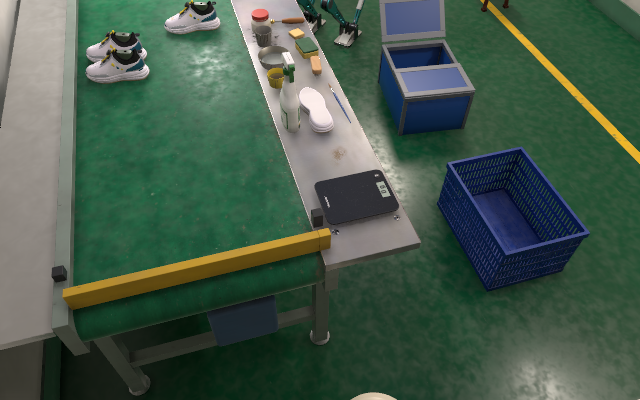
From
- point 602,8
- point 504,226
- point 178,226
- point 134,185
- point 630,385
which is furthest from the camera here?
point 602,8

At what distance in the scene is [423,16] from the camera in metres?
2.918

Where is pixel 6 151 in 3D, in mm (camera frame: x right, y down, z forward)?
(-1005, -156, 1629)

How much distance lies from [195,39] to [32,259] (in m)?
1.108

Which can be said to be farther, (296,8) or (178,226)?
(296,8)

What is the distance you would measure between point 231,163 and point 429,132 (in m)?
1.534

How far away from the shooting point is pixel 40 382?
5.819 ft

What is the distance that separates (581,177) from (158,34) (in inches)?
85.11

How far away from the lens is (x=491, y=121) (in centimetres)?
290.3

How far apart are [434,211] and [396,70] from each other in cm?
82.2

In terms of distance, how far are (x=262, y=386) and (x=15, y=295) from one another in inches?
37.53

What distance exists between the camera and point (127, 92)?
72.62 inches

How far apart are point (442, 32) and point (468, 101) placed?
20.24 inches

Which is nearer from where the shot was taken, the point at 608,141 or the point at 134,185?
the point at 134,185

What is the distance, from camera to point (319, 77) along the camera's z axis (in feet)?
6.249

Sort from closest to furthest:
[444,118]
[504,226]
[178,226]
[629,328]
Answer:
[178,226]
[629,328]
[504,226]
[444,118]

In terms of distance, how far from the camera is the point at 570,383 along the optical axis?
1.933m

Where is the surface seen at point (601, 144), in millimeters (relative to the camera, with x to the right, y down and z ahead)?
(1545, -305, 2788)

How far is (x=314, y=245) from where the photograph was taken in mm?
1369

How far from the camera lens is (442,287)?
2198 millimetres

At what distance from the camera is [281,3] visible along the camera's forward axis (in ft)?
7.381

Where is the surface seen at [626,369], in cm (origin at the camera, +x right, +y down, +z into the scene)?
(118.9, 65.8, 197.1)

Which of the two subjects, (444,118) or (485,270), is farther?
(444,118)
